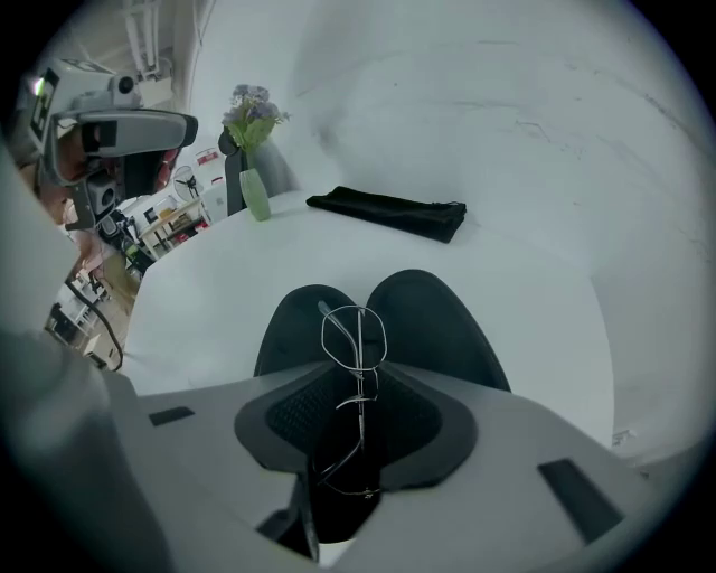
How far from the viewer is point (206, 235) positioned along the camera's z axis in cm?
37.7

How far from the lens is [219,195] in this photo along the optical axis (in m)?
1.012

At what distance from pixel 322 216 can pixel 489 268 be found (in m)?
0.319

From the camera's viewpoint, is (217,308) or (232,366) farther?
(217,308)

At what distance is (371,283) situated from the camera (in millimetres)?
194

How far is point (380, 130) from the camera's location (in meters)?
0.274

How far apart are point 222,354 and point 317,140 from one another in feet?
1.728

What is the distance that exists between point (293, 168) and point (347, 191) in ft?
0.909

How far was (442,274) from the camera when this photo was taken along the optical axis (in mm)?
195

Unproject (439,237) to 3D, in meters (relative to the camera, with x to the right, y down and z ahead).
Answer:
(0.119, -0.069, 0.240)

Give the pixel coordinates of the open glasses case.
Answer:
[431, 326]

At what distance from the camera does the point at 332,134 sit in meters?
0.341

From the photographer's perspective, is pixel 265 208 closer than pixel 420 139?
No

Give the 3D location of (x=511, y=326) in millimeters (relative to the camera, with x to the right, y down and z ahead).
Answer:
(153, 44, 135)

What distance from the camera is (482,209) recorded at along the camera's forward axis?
9.91 inches

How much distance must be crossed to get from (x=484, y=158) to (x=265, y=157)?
786mm

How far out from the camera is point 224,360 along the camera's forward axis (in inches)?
5.26

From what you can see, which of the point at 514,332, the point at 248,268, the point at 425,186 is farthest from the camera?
the point at 425,186
